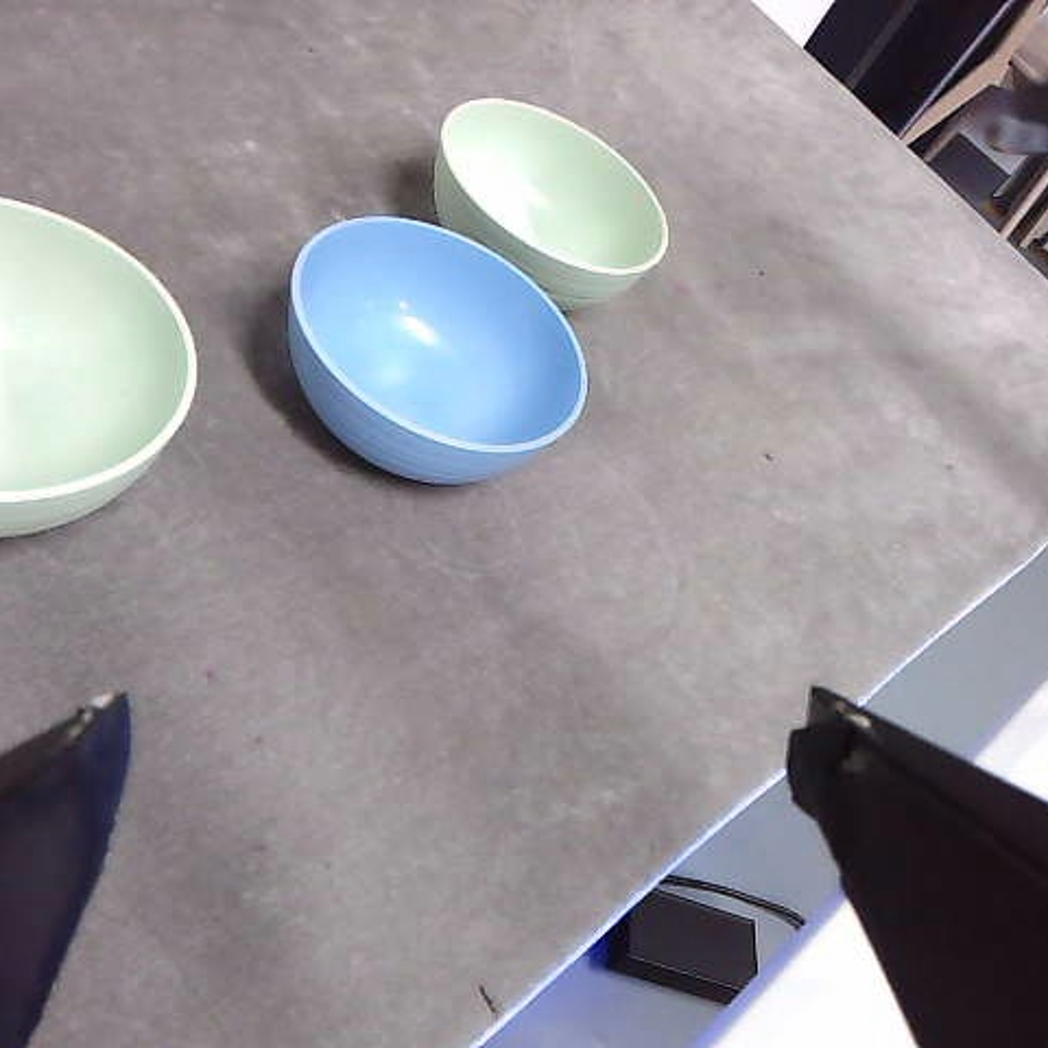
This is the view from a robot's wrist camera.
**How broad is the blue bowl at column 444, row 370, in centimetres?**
13.3cm.

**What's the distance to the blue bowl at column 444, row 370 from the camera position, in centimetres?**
48.4cm.

